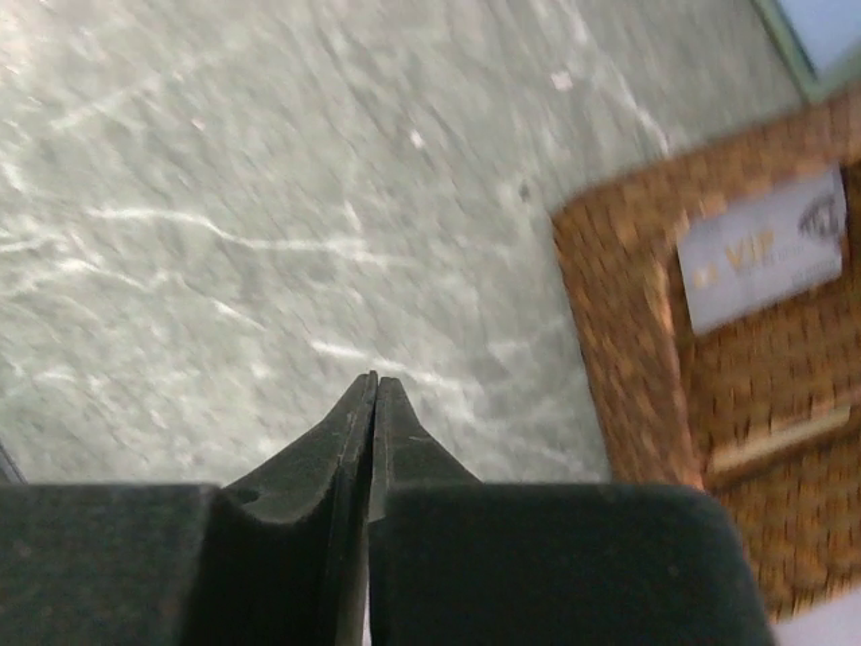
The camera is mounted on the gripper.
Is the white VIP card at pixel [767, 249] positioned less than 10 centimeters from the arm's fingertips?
No
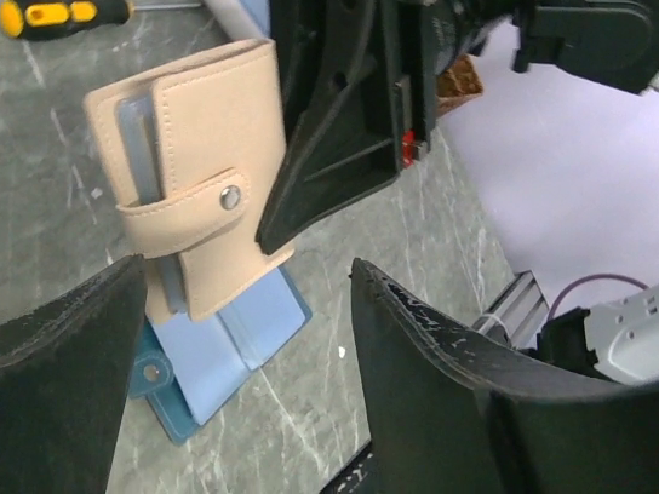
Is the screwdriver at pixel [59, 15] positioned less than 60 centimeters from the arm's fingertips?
Yes
